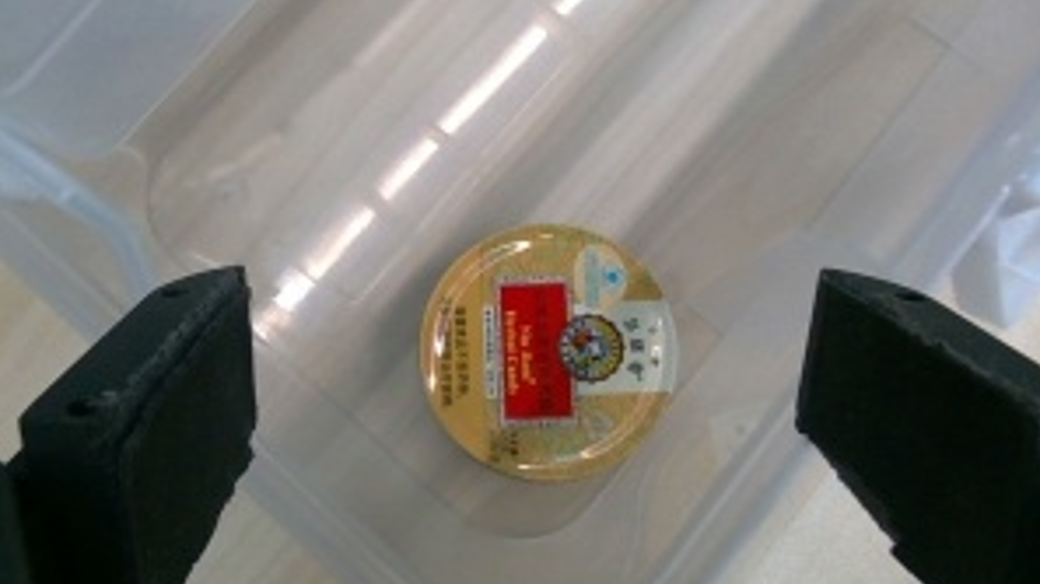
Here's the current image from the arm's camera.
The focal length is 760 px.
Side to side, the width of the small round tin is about 6.8cm.
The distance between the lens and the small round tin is 20.5cm.
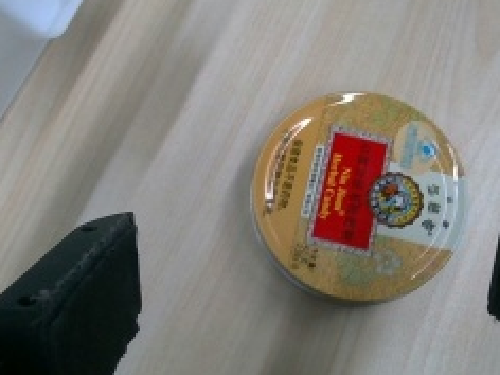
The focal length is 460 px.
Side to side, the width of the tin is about 6.9cm.
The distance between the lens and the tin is 14.9cm.
